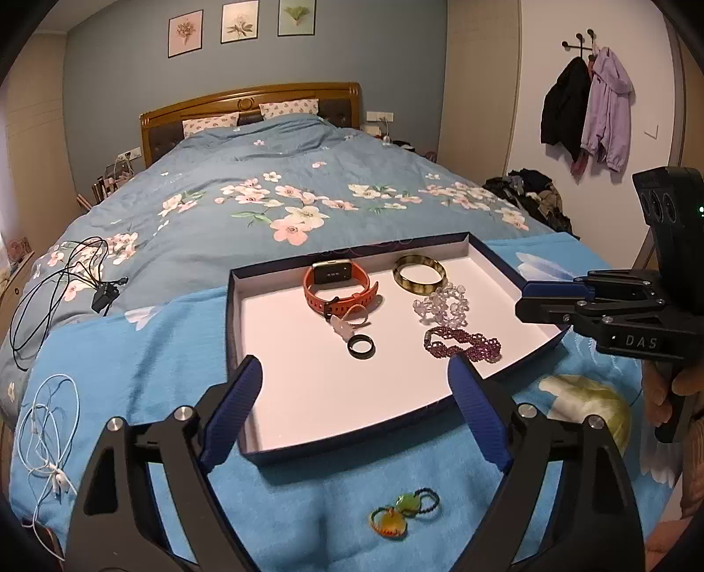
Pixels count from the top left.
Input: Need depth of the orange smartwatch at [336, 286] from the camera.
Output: 0.284 meters.
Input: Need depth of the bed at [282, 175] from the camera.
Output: 0.822 meters.
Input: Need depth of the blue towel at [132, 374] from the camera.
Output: 0.172 meters.
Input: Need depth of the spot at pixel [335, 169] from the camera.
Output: 0.980 meters.
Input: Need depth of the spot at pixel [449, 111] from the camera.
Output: 2.033 meters.
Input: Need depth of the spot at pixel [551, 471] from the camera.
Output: 0.124 meters.
